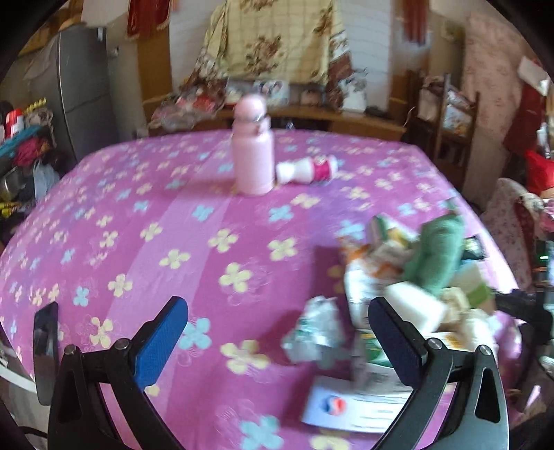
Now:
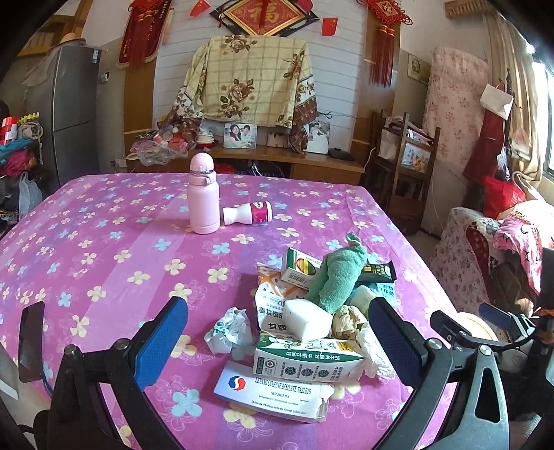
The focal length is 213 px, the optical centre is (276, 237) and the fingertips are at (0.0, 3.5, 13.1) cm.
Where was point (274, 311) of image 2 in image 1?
[365, 298]
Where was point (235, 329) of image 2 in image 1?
[322, 326]
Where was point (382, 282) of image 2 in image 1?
[468, 259]
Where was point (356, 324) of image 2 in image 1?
[460, 313]
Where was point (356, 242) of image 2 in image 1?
[453, 210]
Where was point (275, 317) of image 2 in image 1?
[367, 306]
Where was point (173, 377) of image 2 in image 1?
[241, 401]
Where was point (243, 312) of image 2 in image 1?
[331, 302]
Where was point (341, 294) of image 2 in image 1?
[446, 275]
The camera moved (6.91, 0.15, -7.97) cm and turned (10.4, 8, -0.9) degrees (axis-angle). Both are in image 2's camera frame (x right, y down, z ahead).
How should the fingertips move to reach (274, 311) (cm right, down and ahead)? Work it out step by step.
Same point in image 1: (365, 298)
Lens distortion: too large to triangulate
Estimated depth ≈ 27.5 cm
Right of the camera ≈ -0.3 cm
Down from the camera ≈ 9.9 cm
Offset = (right, down, depth) - fingertips = (-0.3, 9.9, 27.5) - (0.0, 3.5, 13.1) = (-0.3, 6.4, 14.4) cm
If I closed now, would that point be between the fingertips? no
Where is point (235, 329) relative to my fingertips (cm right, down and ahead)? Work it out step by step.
Same point in image 1: (322, 326)
Lens distortion: too large to triangulate
Estimated depth ≈ 24.1 cm
Right of the camera ≈ -5.0 cm
Down from the camera ≈ 11.2 cm
Offset = (right, down, depth) - fingertips = (-5.0, 11.2, 24.1) - (0.0, 3.5, 13.1) = (-5.0, 7.7, 11.0) cm
If I closed now, would that point be between the fingertips? no
